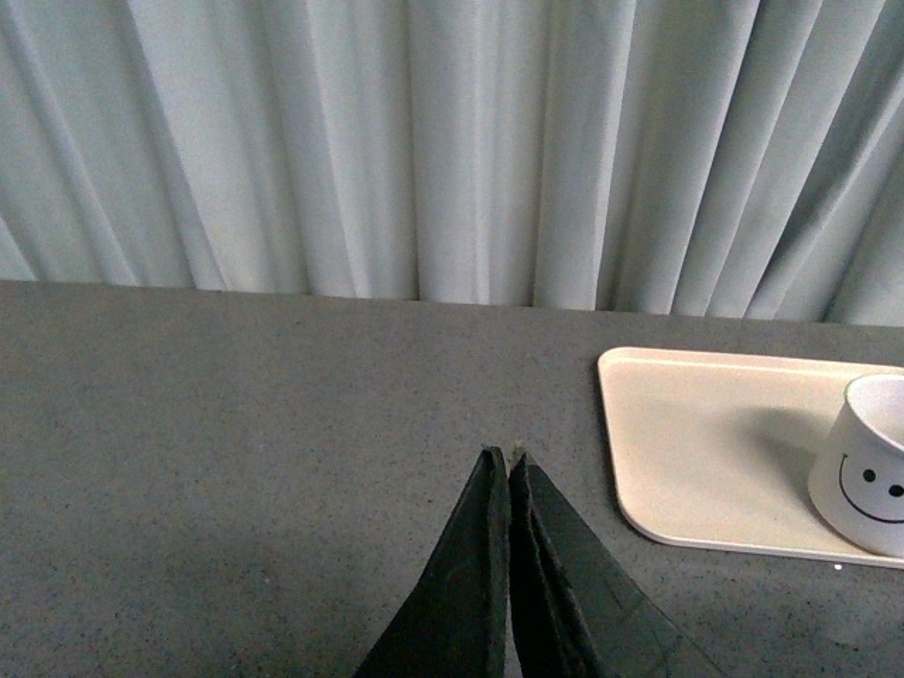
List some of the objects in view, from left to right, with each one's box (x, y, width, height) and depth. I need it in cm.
1. white curtain: [0, 0, 904, 326], 50.7 cm
2. beige rectangular tray: [597, 347, 307, 222], 43.8 cm
3. white smiley cup: [808, 374, 96, 183], 34.7 cm

